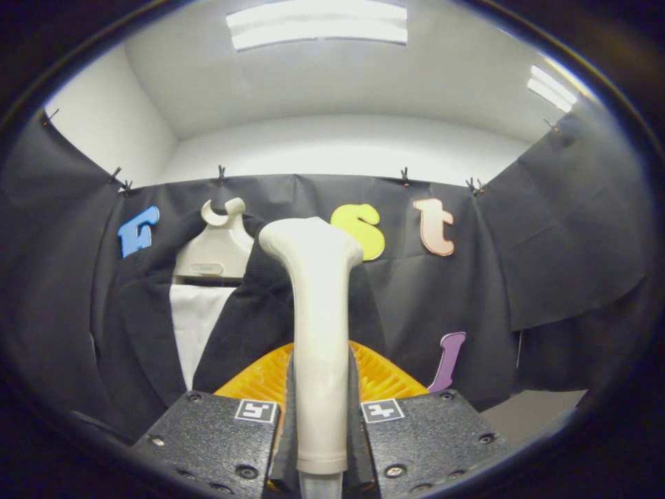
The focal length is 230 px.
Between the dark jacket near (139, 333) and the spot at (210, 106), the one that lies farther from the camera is the spot at (210, 106).
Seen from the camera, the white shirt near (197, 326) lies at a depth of 0.21 m.
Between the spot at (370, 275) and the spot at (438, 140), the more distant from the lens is the spot at (438, 140).
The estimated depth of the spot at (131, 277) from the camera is 0.22 m.
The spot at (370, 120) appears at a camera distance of 1.29 m.
